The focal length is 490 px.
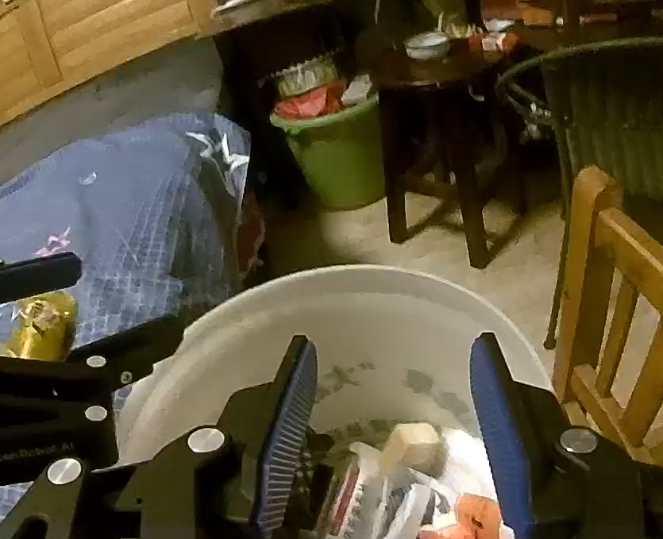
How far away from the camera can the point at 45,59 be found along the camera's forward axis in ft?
5.266

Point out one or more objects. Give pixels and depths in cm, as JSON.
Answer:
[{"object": "white bucket", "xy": [204, 341], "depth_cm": 31.9}]

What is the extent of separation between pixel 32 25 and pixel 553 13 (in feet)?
6.215

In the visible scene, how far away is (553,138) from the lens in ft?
4.007

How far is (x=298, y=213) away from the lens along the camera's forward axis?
58.06 inches

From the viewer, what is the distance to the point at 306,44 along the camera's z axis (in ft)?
4.042

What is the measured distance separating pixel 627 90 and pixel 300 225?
1.040m

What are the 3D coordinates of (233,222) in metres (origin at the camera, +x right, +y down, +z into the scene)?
(-0.143, -0.066, 0.700)

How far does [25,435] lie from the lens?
122mm

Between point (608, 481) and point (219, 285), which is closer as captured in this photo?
point (608, 481)

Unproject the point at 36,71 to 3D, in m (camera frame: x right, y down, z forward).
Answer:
(-1.238, -0.762, 1.617)

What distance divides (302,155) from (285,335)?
1.048 metres

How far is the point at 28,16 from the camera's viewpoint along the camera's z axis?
150.5cm

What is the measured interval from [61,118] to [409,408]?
56.40 inches

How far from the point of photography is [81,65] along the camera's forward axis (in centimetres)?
164.6

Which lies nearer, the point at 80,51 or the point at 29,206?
the point at 29,206

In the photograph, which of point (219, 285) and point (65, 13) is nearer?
point (219, 285)

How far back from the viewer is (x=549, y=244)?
3.560 feet
